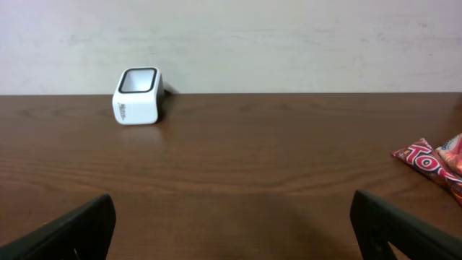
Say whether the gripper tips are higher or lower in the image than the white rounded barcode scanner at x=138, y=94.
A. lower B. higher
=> A. lower
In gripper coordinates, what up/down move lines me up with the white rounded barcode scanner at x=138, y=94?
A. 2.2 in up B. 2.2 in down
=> B. 2.2 in down
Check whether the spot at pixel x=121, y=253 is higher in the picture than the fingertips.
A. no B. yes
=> A. no
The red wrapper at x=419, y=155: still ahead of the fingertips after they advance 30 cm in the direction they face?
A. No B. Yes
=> A. No
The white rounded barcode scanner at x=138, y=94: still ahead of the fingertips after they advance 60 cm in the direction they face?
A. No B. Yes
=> A. No
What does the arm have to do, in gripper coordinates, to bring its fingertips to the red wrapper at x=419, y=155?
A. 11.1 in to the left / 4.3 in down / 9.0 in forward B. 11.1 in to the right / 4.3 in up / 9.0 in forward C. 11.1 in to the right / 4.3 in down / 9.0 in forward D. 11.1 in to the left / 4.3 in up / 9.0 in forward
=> C. 11.1 in to the right / 4.3 in down / 9.0 in forward
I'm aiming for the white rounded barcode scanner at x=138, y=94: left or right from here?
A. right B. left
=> B. left
